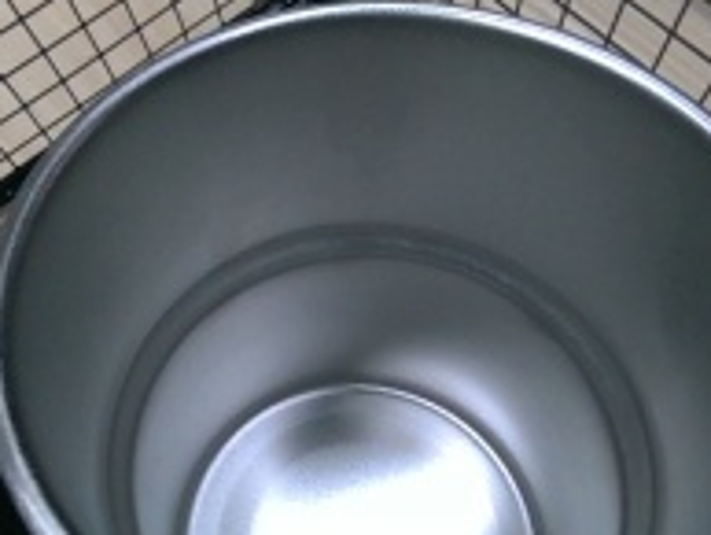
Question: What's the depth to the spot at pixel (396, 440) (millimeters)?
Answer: 115 mm.

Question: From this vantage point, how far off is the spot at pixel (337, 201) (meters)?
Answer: 0.101 m.

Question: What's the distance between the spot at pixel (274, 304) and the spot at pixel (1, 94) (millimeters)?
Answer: 189 mm.

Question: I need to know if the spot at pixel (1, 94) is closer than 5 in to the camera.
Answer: No.

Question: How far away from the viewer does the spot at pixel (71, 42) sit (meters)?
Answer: 0.258 m.

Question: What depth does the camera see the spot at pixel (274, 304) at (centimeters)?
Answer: 10.6 cm.

